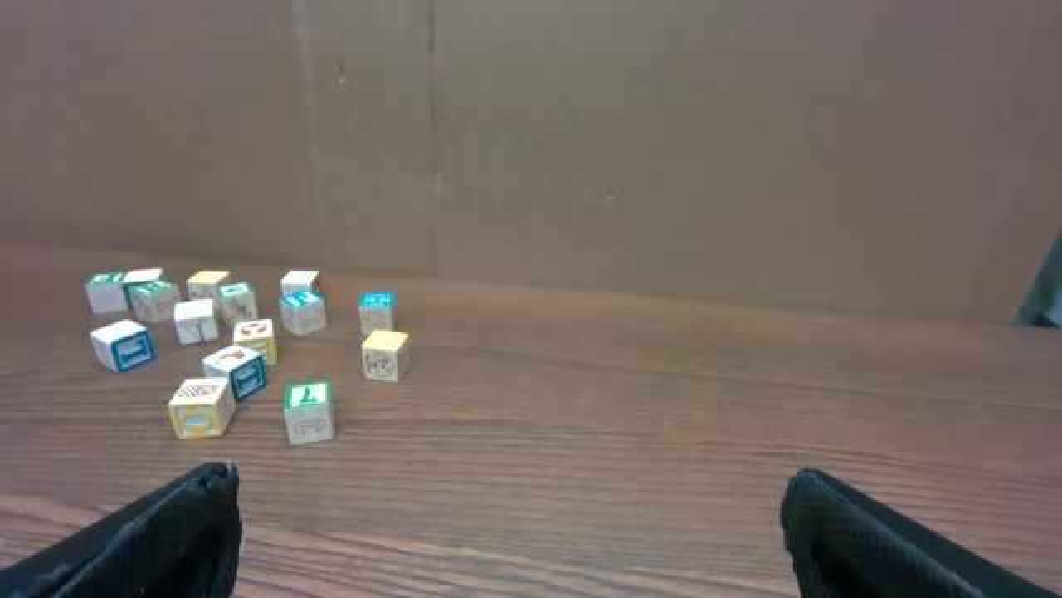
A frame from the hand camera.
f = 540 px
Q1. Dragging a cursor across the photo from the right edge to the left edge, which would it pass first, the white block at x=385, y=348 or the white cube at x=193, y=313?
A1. The white block

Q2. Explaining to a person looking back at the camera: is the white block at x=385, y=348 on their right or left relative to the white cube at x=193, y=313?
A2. Left

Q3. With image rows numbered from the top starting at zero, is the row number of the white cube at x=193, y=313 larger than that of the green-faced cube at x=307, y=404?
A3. No

